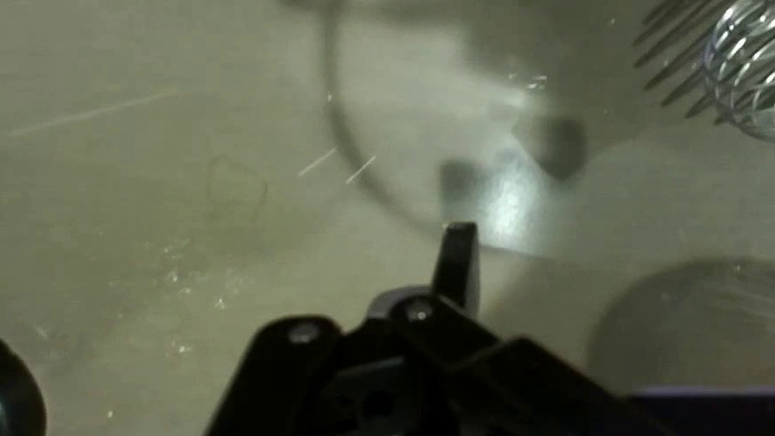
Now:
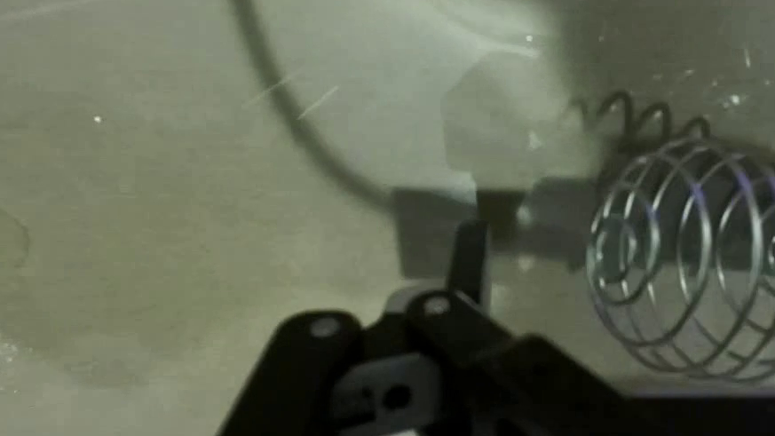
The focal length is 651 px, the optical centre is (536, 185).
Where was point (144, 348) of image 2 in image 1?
[338, 270]
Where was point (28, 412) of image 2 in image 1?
[243, 334]
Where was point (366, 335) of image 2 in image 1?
on the gripper
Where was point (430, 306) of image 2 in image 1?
on the gripper
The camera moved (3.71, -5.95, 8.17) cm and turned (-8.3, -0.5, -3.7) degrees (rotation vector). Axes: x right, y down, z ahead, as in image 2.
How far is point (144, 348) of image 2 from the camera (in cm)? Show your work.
Match in image 1: (338, 270)
Lens distortion: small
Without the rotation = (338, 270) rotated by (8.3, 0.5, 3.7) degrees = (344, 163)
Disparity in x = 344 - 144 = 200 px
Pixels from centre = 344 - 536 = -192 px
Depth = (focal length * move right - pixels from centre * move ahead) / disparity = (651 * 3.71 - (-192) * 8.17) / 200 = (2415.21 - (-1568.64)) / 200 = 3983.85 / 200 = 19.9 cm
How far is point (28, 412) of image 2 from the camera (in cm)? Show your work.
Match in image 1: (243, 334)
Lens distortion: small
Without the rotation = (243, 334) rotated by (8.3, 0.5, 3.7) degrees = (250, 219)
Disparity in x = 250 - 28 = 222 px
Pixels from centre = 250 - 536 = -286 px
Depth = (focal length * move right - pixels from centre * move ahead) / disparity = (651 * 3.71 - (-286) * 8.17) / 222 = (2415.21 - (-2336.62)) / 222 = 4751.83 / 222 = 21.4 cm
